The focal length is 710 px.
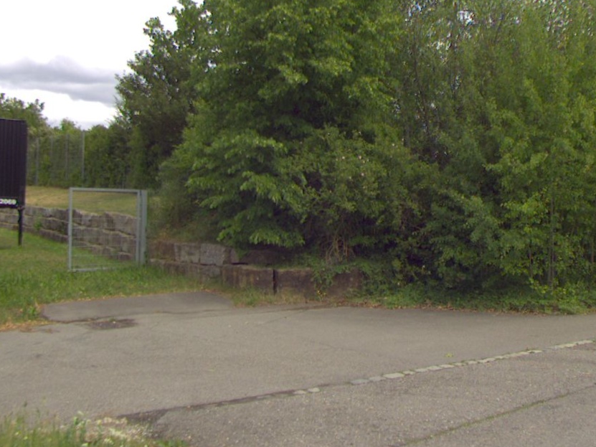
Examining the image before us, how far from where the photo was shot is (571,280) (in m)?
13.0

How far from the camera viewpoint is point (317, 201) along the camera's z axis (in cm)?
1456

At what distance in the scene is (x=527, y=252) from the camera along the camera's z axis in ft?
47.1

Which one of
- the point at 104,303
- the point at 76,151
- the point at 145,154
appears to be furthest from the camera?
the point at 76,151

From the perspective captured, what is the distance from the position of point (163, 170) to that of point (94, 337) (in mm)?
8599

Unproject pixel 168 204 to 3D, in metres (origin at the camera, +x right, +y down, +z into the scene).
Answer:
(-3.12, -0.45, 17.25)

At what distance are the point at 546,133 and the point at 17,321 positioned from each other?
31.0 ft

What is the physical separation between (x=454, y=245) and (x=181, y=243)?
6.04 metres

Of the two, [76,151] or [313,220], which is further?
[76,151]

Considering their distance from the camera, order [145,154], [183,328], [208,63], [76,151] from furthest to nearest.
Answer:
[76,151] → [145,154] → [208,63] → [183,328]

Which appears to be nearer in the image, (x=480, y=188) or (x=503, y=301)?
(x=503, y=301)

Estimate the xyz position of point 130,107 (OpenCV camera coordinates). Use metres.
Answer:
(-6.70, -4.47, 28.48)

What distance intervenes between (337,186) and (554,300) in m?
4.41

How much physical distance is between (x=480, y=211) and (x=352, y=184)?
8.94 feet

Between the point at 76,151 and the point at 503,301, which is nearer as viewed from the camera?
the point at 503,301

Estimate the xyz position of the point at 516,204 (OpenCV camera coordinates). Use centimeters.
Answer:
(373, -32, 1215)

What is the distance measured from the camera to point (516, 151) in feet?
41.0

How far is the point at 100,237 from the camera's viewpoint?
21346 mm

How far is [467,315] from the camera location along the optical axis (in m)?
11.9

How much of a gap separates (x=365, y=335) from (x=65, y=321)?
4.54m

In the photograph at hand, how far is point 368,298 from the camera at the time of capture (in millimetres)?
13999

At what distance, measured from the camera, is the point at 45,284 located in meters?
13.6

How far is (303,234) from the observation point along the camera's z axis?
15.0 m
